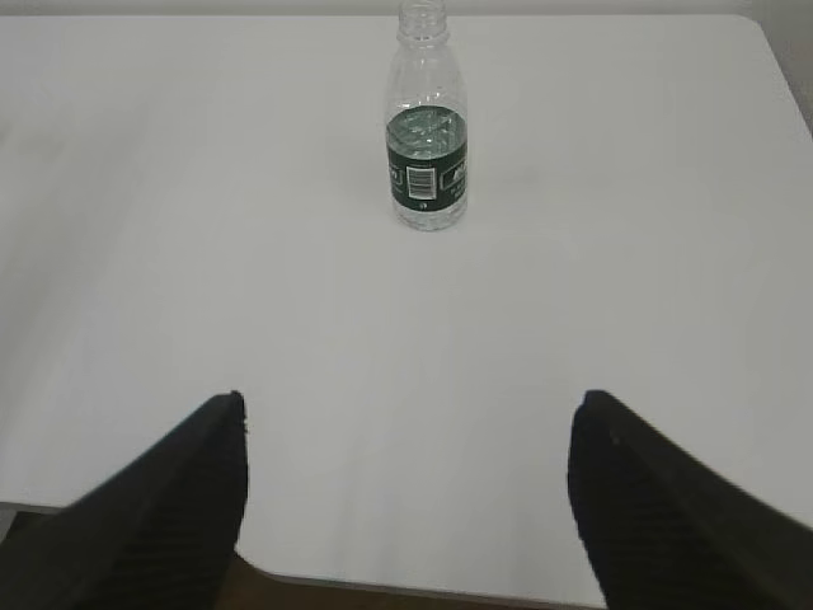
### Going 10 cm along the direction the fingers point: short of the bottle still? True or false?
True.

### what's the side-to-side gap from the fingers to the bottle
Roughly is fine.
Right by 2 cm.

